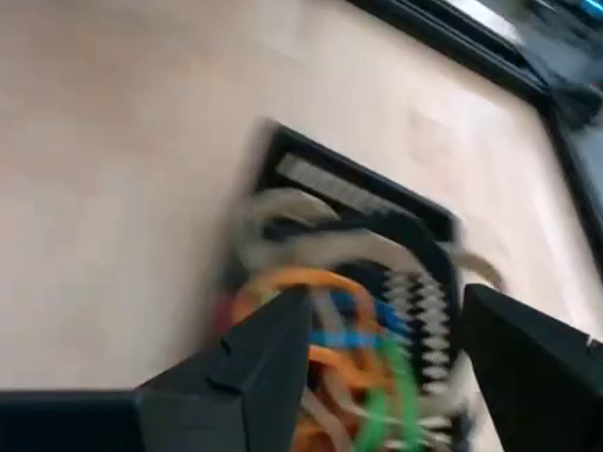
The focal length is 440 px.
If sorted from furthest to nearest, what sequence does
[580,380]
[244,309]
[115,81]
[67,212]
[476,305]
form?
[115,81]
[67,212]
[244,309]
[476,305]
[580,380]

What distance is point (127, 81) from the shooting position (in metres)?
0.25

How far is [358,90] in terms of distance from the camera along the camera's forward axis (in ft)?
1.12

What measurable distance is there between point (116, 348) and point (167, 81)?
0.501 ft

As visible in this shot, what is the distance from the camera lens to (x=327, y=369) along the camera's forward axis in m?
0.16

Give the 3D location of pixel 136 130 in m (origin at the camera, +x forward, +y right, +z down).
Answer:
(0.233, -0.083, -0.049)

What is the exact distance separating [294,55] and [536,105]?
1.055 ft

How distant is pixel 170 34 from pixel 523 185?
1.028 ft

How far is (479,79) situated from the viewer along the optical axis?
45.6cm

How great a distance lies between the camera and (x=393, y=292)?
0.21 m

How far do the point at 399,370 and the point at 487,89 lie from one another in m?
0.39

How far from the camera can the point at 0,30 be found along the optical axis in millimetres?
227

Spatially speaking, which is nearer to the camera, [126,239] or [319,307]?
[319,307]

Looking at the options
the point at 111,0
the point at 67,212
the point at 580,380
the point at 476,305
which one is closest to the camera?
the point at 580,380

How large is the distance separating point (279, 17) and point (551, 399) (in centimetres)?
34.0

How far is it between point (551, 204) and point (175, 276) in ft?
1.16

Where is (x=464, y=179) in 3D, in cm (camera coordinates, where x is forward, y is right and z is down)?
(35.0, 13.3, -3.8)

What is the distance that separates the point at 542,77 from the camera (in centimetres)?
48.4

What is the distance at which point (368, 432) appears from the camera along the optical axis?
150mm

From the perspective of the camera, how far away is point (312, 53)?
339mm

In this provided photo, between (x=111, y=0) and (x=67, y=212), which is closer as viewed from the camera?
(x=67, y=212)

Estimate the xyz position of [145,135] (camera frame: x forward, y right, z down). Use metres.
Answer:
(0.234, -0.079, -0.046)

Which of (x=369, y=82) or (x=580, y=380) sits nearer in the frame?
(x=580, y=380)
